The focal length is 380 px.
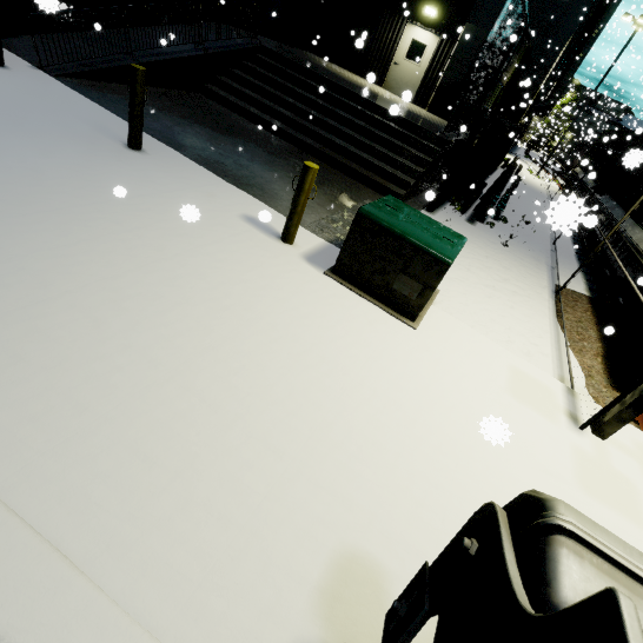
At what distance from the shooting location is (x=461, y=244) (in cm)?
512

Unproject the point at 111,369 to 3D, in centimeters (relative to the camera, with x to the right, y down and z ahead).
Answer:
(-163, 38, 300)

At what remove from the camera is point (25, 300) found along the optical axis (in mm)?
3230

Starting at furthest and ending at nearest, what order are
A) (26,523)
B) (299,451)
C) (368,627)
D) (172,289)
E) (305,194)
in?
(305,194), (172,289), (299,451), (368,627), (26,523)

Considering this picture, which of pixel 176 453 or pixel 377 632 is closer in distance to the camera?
pixel 377 632

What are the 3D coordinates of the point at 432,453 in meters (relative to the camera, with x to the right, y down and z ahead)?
(1.05, 1.24, 3.45)

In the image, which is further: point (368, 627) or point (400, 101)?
point (400, 101)

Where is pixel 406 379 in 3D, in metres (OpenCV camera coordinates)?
(0.96, 0.65, 4.13)

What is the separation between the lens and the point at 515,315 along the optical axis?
23.0ft

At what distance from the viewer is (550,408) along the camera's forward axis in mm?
4699

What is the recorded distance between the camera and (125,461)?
98.4 inches

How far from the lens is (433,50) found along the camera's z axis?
15.4m

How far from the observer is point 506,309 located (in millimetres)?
7076

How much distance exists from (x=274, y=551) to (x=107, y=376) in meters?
1.79

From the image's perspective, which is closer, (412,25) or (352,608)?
(352,608)

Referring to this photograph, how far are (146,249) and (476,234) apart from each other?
28.8ft

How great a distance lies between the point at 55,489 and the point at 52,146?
509 cm

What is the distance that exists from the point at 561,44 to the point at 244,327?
107 ft

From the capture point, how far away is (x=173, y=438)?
2730 millimetres

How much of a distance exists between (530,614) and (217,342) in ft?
10.3

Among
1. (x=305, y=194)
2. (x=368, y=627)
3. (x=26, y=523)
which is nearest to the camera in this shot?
(x=26, y=523)

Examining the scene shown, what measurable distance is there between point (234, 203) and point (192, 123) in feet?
12.6

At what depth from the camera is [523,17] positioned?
61.9 ft
